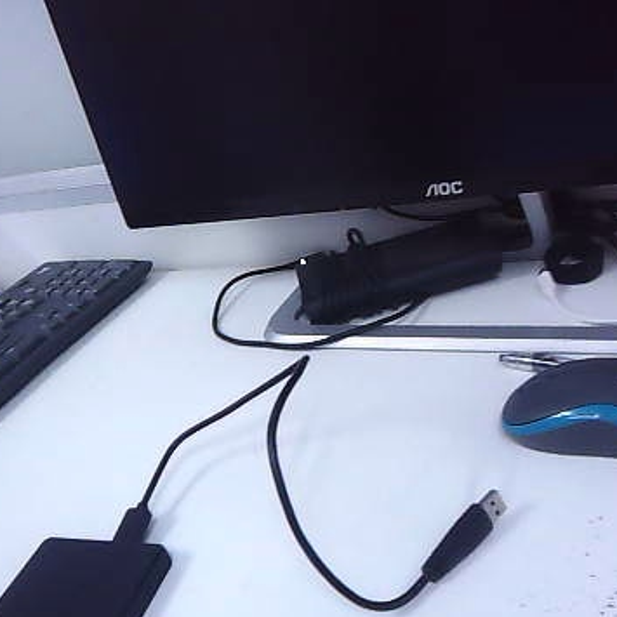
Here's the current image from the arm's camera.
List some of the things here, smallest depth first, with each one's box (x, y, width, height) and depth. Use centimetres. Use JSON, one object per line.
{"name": "black USB cable", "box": [115, 356, 391, 256], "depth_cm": 37.3}
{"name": "black round object", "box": [544, 235, 61, 50], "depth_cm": 56.7}

